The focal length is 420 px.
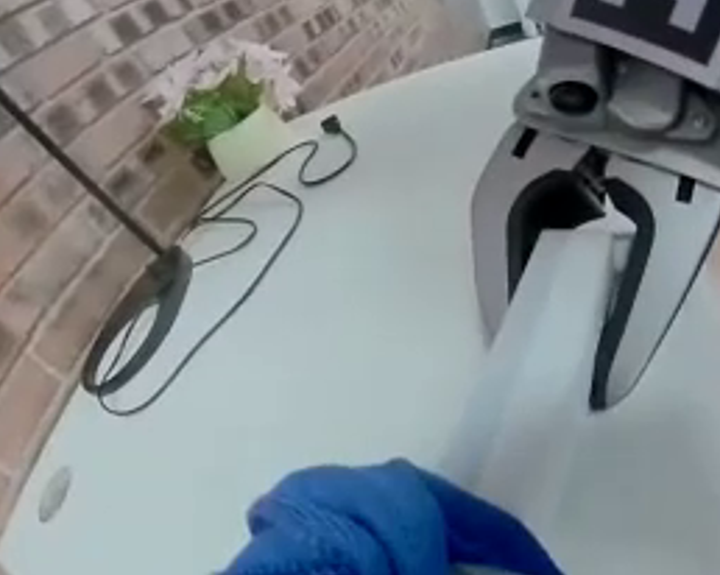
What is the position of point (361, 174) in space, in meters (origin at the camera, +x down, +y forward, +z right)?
(-0.123, 0.458, 0.001)

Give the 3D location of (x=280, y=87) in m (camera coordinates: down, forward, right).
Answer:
(-0.297, 0.612, -0.119)

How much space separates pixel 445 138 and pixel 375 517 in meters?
0.406

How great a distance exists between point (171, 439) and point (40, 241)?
33.1cm

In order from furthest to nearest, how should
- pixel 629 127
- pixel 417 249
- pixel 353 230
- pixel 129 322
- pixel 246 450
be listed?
1. pixel 129 322
2. pixel 353 230
3. pixel 417 249
4. pixel 246 450
5. pixel 629 127

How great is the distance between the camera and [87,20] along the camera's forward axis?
1.708ft

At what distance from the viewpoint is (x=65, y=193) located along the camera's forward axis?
483 millimetres

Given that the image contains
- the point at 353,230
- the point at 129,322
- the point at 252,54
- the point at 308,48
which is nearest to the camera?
the point at 353,230

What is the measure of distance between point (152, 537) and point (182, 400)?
113mm

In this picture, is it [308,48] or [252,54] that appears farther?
[308,48]

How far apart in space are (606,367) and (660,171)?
0.257 feet

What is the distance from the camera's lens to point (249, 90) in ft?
1.952

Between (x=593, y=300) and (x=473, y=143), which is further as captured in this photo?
(x=473, y=143)

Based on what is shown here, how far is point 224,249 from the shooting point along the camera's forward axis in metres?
0.493

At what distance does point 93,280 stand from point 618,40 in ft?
1.872

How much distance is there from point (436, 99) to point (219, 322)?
386 millimetres

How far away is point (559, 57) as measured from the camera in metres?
0.137

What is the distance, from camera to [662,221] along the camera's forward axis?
5.27 inches

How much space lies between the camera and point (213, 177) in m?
0.695

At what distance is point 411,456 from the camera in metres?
0.191

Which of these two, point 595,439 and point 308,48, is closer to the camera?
point 595,439

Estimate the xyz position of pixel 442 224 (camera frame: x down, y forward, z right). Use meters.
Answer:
(-0.049, 0.321, 0.062)

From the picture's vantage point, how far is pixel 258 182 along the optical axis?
1.991 feet
